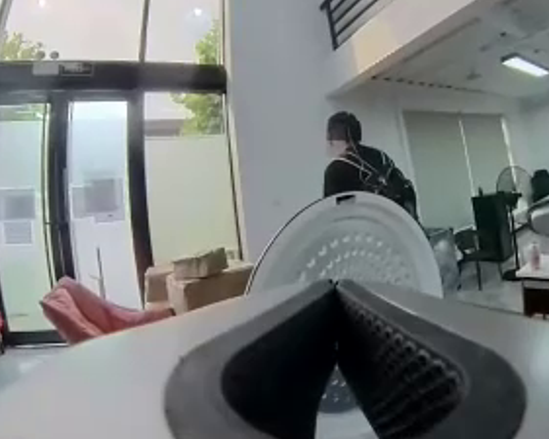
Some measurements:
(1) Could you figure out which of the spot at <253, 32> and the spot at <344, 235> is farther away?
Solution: The spot at <253, 32>.
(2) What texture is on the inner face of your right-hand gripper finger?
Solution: A grid of small raised bumps
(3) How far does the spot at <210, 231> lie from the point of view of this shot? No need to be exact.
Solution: 3.1 meters.
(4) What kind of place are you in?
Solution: I'm in a bright indoor space with white walls, tall windows and glass doors.
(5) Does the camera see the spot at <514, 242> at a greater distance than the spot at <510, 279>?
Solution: Yes.
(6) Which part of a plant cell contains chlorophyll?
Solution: The chloroplasts
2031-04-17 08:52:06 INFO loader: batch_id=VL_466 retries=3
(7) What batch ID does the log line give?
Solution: VL_466
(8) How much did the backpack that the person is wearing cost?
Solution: I can't tell the backpack's price from a photo.
